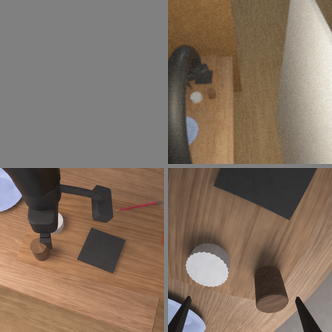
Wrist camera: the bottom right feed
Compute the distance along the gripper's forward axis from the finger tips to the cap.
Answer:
5.4 cm.
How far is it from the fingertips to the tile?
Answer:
13.5 cm.
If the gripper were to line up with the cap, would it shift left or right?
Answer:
Left.
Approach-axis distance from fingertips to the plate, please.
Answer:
7.9 cm.
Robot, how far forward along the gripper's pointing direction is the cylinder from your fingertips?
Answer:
2.7 cm.
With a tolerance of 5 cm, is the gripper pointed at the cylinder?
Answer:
Yes.
